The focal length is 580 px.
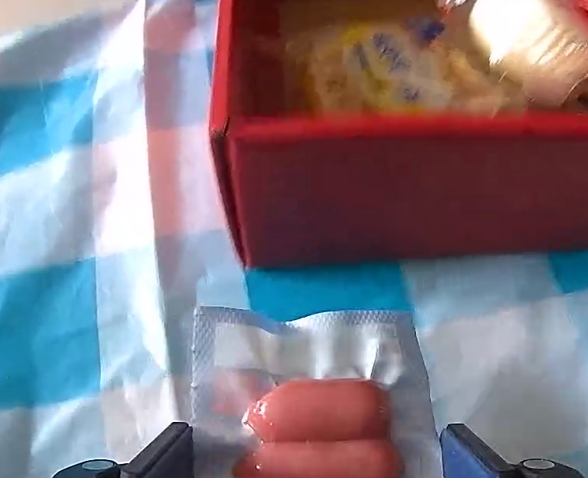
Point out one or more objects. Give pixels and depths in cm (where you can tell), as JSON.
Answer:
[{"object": "clear vacuum pack", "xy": [320, 464]}, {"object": "red cardboard box", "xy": [480, 191], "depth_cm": 17.4}]

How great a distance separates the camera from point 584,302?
199 millimetres

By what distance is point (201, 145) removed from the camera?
24.1 centimetres

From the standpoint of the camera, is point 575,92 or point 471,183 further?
point 575,92

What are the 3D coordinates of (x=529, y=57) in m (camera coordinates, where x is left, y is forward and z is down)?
(-0.094, 0.216, -0.076)

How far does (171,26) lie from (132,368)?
18.2 cm

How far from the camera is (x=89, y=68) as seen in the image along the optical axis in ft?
0.897

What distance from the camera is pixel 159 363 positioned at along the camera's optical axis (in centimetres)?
19.0

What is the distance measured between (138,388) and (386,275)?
0.312 feet

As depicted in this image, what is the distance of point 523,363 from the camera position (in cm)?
18.7

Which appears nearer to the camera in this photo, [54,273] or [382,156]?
[382,156]

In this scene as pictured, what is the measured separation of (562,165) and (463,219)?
38 millimetres

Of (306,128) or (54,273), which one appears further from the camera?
(54,273)

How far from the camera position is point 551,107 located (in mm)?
224

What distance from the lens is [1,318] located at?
0.203m

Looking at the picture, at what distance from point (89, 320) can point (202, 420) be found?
77 millimetres

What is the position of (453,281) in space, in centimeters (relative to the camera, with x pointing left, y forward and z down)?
(-5.7, 20.5, 1.5)

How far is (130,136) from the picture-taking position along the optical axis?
245mm
